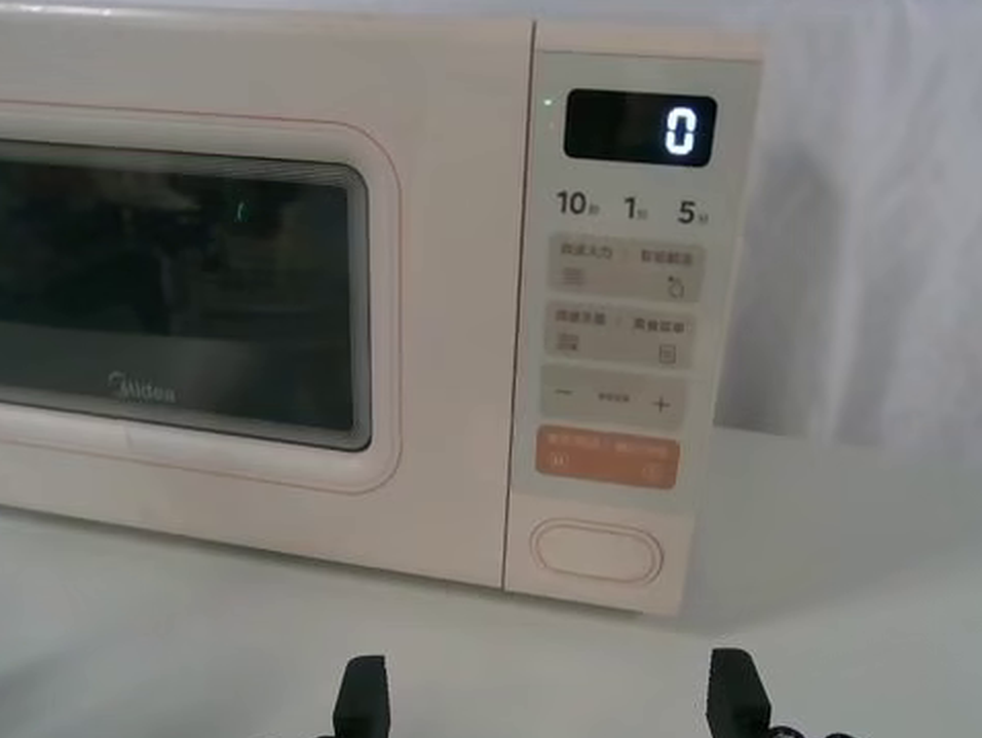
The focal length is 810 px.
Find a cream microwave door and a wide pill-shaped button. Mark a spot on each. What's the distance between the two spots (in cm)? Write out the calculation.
Cream microwave door: pixel (134, 290), depth ≈ 35.8 cm
Wide pill-shaped button: pixel (598, 549), depth ≈ 35.4 cm
Gap across the image ≈ 23.5 cm
Depth gap = 35.8 - 35.4 = 0.4 cm
Straight-line distance = √(gap across the image² + depth gap²) = √(23.5² + 0.4²) = 23.5 cm
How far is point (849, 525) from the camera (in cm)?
46.8
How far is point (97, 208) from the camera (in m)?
0.344
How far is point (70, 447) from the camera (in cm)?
39.2
